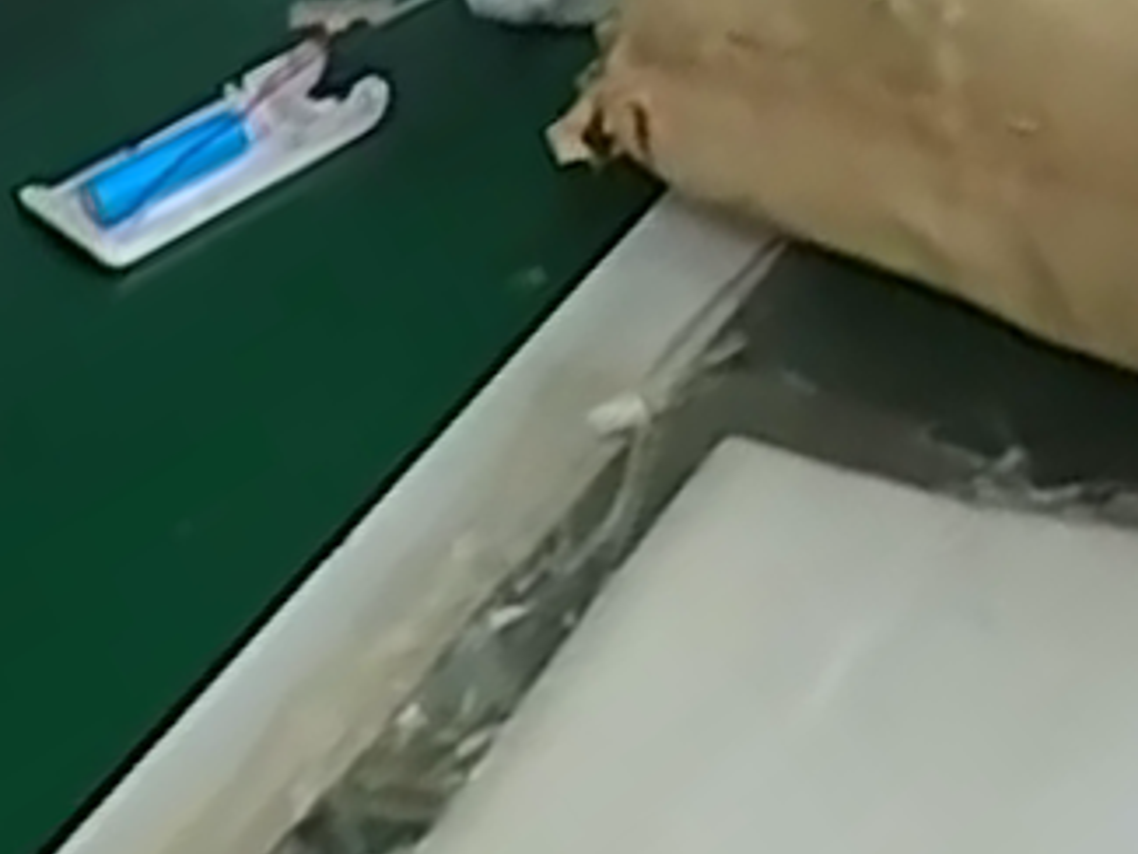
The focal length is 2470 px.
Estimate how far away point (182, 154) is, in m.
0.696
